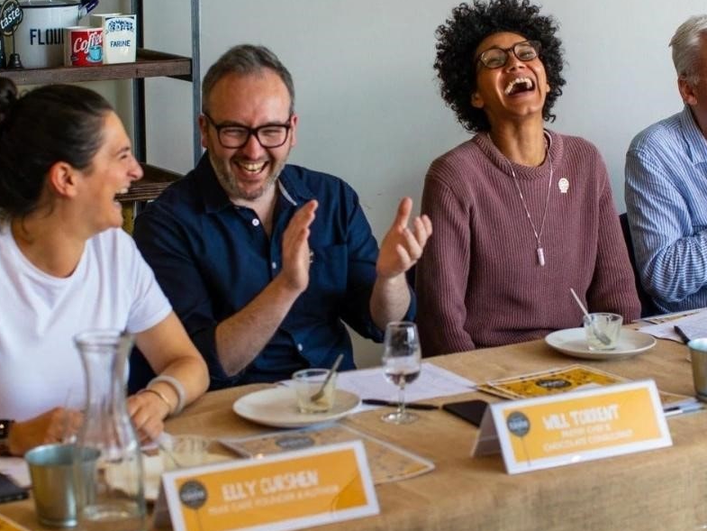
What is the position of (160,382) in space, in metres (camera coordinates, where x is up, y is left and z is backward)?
(-0.18, 0.30, -1.99)

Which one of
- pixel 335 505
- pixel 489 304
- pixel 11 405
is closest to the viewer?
pixel 335 505

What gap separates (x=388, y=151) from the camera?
368cm

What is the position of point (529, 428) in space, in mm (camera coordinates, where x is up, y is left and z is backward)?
(-218, -235, -1737)

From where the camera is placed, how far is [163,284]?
245cm

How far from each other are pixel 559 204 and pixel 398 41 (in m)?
0.87

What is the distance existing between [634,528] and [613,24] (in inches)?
95.5

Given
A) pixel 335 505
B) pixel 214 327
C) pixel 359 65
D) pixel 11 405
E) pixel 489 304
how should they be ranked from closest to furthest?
1. pixel 335 505
2. pixel 11 405
3. pixel 214 327
4. pixel 489 304
5. pixel 359 65

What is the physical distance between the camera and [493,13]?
3.07m

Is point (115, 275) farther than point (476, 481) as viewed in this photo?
Yes

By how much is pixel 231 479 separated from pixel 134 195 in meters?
1.70

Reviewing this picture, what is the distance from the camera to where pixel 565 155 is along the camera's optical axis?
9.91 feet

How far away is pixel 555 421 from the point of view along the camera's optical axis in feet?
5.75

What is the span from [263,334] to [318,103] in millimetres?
1343

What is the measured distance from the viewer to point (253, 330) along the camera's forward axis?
2321 mm

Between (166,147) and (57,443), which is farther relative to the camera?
(166,147)

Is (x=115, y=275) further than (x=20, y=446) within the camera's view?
Yes

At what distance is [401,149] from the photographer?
3697 mm

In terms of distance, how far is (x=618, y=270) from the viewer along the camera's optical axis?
3028 mm

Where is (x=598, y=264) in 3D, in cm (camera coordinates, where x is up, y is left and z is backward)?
(0, -58, -304)

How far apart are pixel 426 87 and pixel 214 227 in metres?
1.34

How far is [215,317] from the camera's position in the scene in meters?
2.53

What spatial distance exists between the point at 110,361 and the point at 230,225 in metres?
1.06
